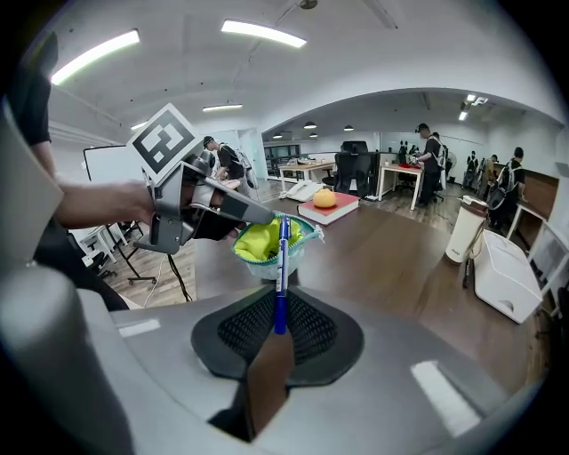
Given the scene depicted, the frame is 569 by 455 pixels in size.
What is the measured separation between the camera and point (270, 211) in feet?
0.600

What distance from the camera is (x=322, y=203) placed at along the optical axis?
53.7 cm

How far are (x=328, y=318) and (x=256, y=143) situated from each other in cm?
613.8

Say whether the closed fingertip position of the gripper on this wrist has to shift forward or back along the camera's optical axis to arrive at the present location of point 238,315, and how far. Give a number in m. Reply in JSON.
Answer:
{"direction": "back", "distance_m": 0.044}

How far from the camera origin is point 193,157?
0.118 metres

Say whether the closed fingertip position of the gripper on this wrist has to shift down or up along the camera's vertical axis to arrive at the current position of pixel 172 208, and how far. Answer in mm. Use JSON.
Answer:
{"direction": "up", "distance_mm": 66}

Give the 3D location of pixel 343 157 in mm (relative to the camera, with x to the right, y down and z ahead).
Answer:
(791, -864, 1608)

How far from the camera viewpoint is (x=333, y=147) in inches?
192.33

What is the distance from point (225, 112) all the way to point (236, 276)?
18.080ft

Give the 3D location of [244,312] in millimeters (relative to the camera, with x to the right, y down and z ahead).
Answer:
(-23, 53, 68)

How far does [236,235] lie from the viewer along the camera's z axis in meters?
0.201

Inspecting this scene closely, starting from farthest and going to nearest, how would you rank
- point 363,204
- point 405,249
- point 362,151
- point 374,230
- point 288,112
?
point 288,112 → point 362,151 → point 363,204 → point 374,230 → point 405,249

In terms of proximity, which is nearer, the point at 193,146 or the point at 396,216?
the point at 193,146

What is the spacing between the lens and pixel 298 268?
0.337 meters

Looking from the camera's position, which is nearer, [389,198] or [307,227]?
[307,227]

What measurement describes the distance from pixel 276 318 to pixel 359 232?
44.2 centimetres

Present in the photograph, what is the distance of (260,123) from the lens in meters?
4.405

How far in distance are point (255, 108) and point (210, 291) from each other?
5933 millimetres

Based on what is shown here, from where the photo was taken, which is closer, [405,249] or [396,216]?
[405,249]

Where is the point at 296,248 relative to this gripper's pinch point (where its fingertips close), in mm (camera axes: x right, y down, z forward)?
(25, -13, 90)

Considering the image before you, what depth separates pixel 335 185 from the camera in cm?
197.4

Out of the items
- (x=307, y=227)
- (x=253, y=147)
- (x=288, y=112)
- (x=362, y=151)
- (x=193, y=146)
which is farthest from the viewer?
(x=253, y=147)

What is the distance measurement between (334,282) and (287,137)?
6407mm

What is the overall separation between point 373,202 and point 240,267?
289.3cm

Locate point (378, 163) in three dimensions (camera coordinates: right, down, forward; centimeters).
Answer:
(173.5, -107.8, 206.6)

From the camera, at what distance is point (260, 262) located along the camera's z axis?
0.597 ft

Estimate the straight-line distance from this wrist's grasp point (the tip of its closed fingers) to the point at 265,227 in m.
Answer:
0.104
